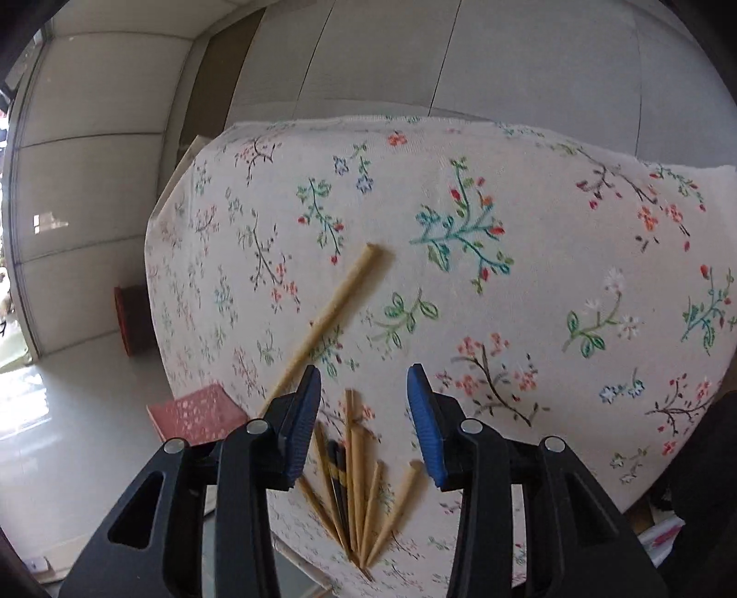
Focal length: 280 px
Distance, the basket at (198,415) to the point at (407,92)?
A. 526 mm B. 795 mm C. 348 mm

A.

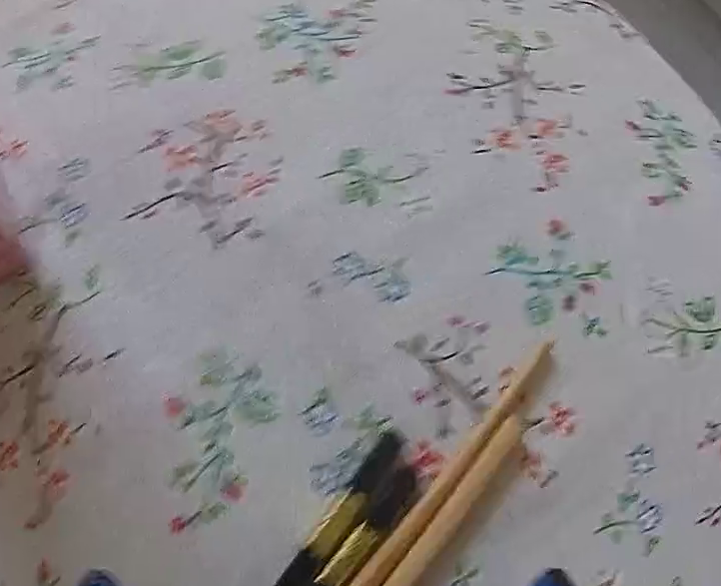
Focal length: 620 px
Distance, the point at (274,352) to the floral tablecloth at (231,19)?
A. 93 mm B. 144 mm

B.

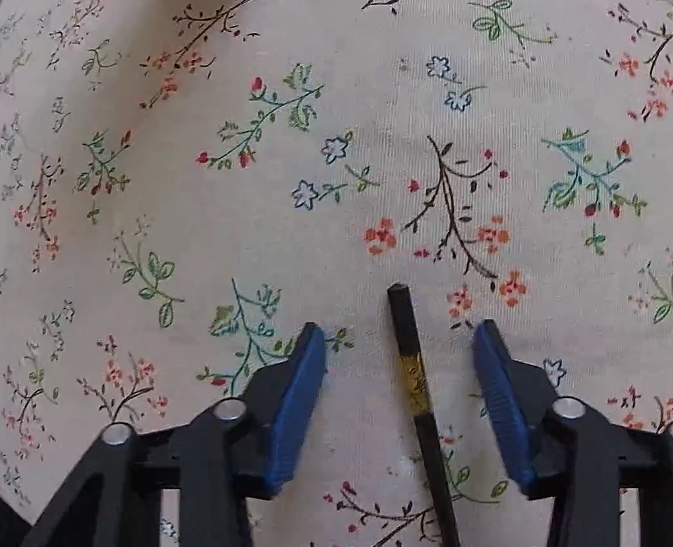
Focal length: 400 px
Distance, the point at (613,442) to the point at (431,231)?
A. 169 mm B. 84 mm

B.

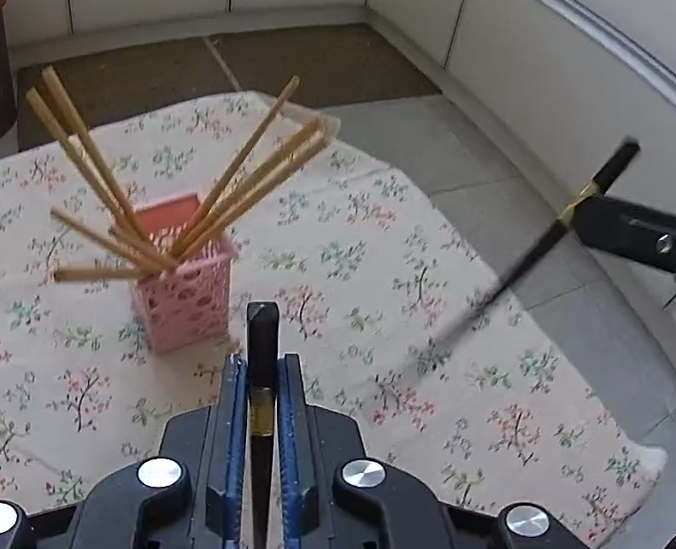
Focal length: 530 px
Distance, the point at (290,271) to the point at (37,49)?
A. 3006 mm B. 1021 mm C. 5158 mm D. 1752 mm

B.

